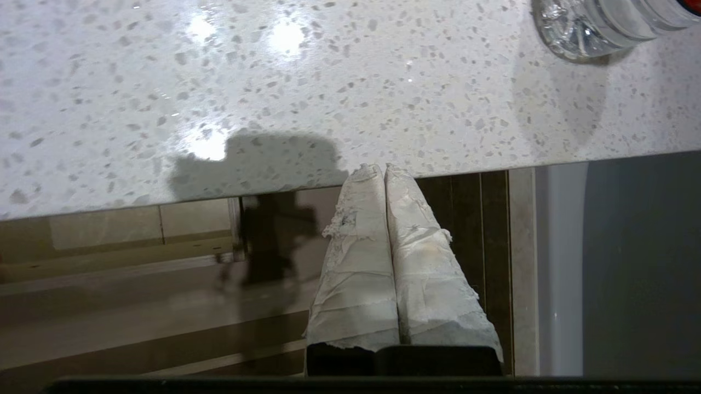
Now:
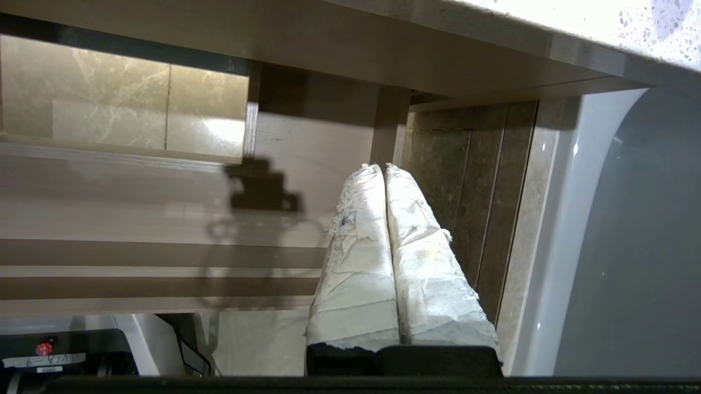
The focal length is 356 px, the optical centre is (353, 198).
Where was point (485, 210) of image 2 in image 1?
[479, 249]
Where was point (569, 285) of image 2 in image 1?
[579, 312]
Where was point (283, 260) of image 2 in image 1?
[293, 330]
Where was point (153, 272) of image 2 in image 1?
[166, 374]
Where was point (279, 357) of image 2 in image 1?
out of view
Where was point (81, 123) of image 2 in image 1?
[79, 227]
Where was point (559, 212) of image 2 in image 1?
[552, 244]
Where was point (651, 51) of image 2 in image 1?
[577, 157]
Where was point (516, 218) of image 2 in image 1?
[509, 258]
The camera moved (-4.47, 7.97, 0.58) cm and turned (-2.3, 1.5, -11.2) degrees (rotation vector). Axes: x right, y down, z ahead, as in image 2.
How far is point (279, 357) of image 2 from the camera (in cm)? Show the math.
In image 1: out of view, so can't triangulate
Depth ≈ 107.3 cm
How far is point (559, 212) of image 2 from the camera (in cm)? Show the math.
In image 1: (552, 244)
Lens distortion: small
With the camera's turn undone = (552, 244) rotated by (2.3, -1.5, 11.2) degrees = (528, 265)
Shift in y = 265 - 212 = 53 px
Pixels from centre = 265 - 198 = 67 px
Depth = (focal length · move down - pixels from centre · move ahead) / shift = (356 · 7.97 - 67 · 0.58) / 53 = (2837.32 - 38.86) / 53 = 2798.46 / 53 = 52.8 cm
